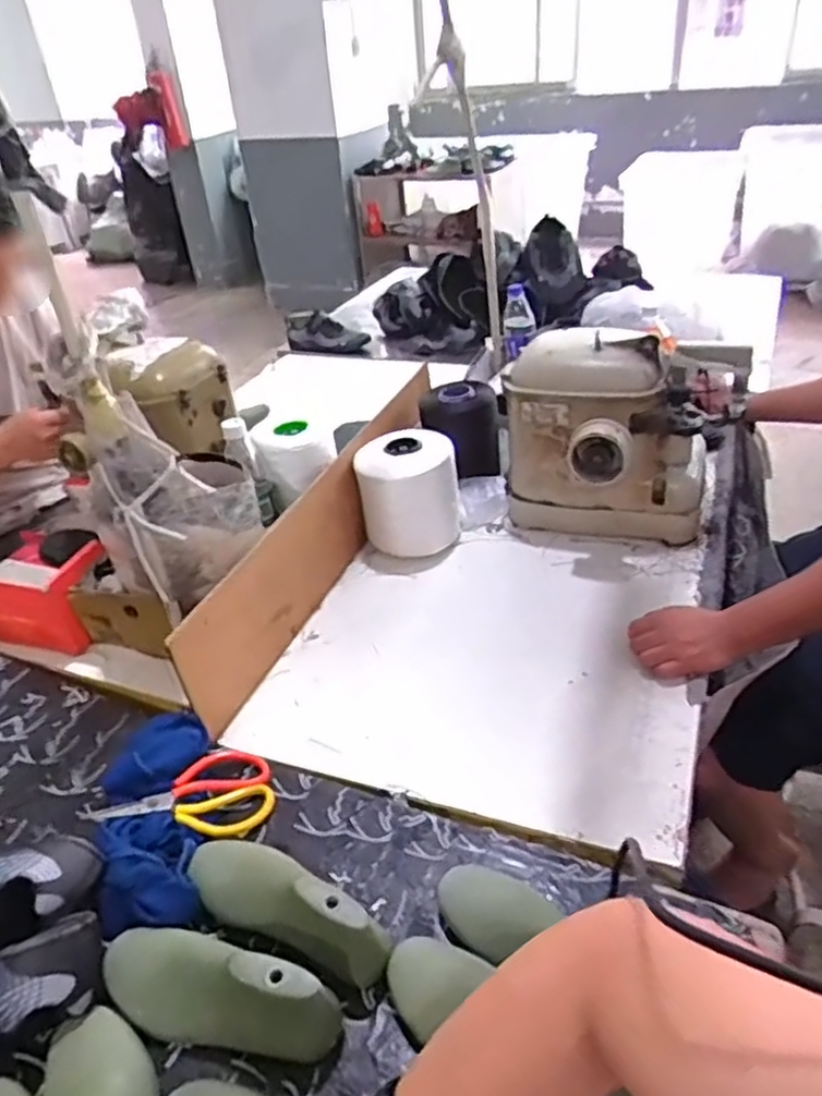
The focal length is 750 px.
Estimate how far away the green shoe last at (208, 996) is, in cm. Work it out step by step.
Opposite edges: (102, 975), (342, 1011)
True size parallel to the image plane ≈ 19.6 cm
Size in pixels = sqrt((342 - 102)^2 + (1011 - 975)^2) = 243 px
Distance = focal length * true size / size in pixels = 750 * 19.6 / 243 = 60.5 cm
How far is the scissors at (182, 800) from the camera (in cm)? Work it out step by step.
Opposite edges: (89, 815), (272, 814)
True size parallel to the image plane ≈ 19.1 cm
Size in pixels = sqrt((272 - 89)^2 + (815 - 814)^2) = 183 px
Distance = focal length * true size / size in pixels = 750 * 19.1 / 183 = 78.3 cm
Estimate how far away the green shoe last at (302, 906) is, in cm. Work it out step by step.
Opposite edges: (191, 860), (390, 954)
True size parallel to the image plane ≈ 19.6 cm
Size in pixels = sqrt((390 - 191)^2 + (954 - 860)^2) = 220 px
Distance = focal length * true size / size in pixels = 750 * 19.6 / 220 = 66.8 cm
